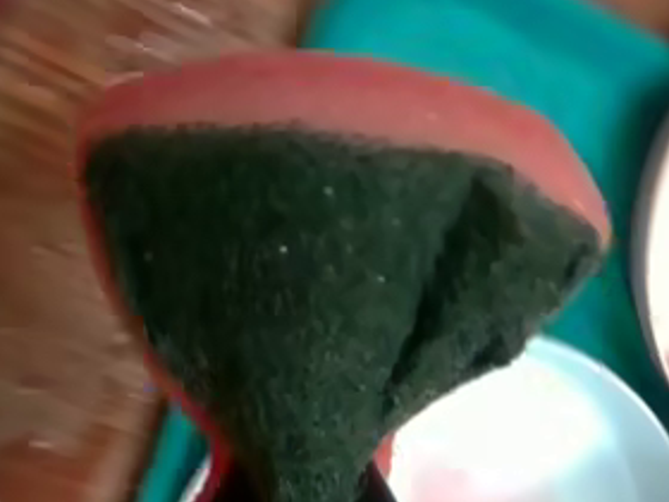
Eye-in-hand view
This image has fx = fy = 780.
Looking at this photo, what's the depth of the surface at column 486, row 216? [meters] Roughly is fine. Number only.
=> 0.09
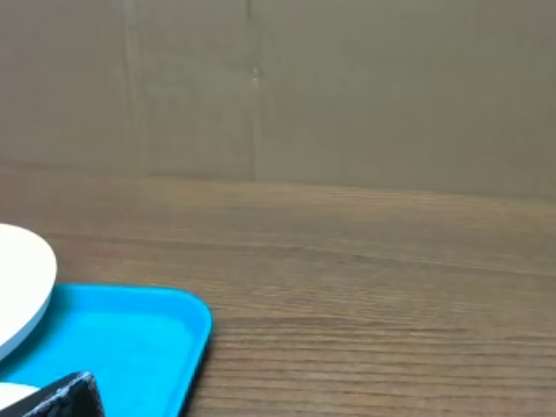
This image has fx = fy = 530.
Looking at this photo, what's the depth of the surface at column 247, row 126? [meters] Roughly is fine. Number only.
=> 0.63
